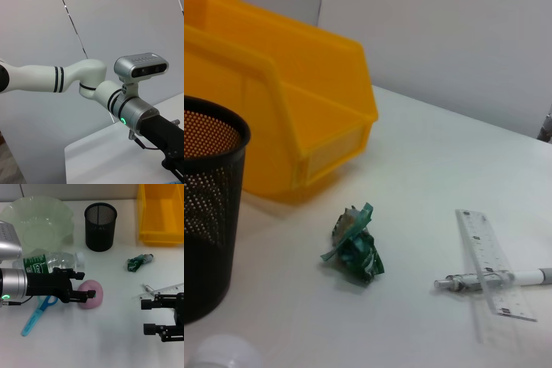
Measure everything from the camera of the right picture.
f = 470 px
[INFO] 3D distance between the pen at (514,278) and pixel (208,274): 8.9 in
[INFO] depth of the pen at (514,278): 14.1 in
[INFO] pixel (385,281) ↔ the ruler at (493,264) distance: 3.6 in
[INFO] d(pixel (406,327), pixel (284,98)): 7.0 in
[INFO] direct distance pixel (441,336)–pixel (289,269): 4.3 in
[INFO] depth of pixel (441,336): 11.7 in
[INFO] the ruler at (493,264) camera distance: 14.5 in
